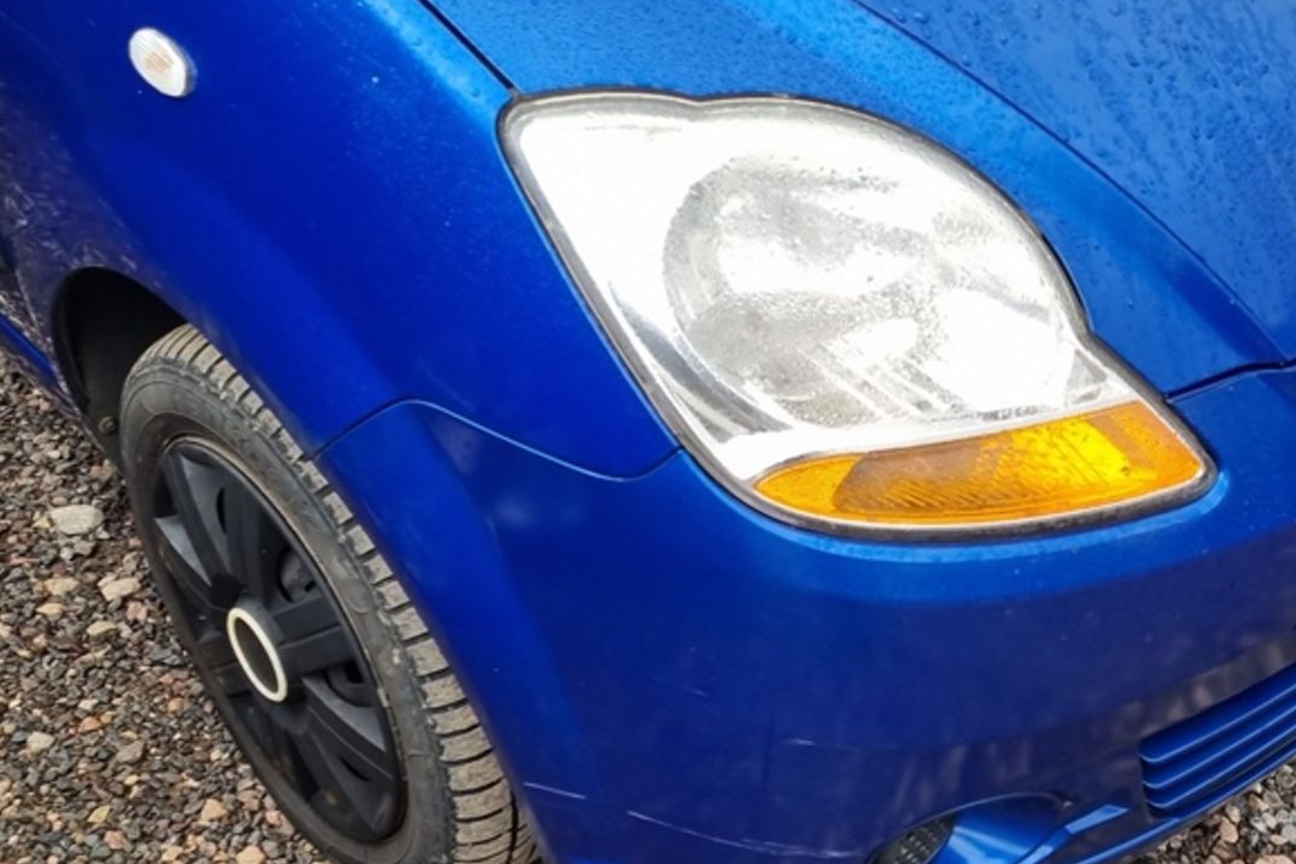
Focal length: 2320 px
How far away does the headlight lens at (843, 315) sit from the point where this was shot?
A) 608 cm
B) 386 cm
C) 245 cm
D) 155 cm

D

Compute the real length of the amber turn signal lens at (995, 474).
A) 96 cm
B) 29 cm
C) 16 cm
D) 53 cm

B

How far back from the lens is the amber turn signal lens at (995, 474)?
A) 155 cm
B) 314 cm

A

How far away does the car tyre sit from the point where this was shot?
A) 99 cm
B) 187 cm

B

how long the headlight lens at (843, 315) is?
A) 52 cm
B) 31 cm

A

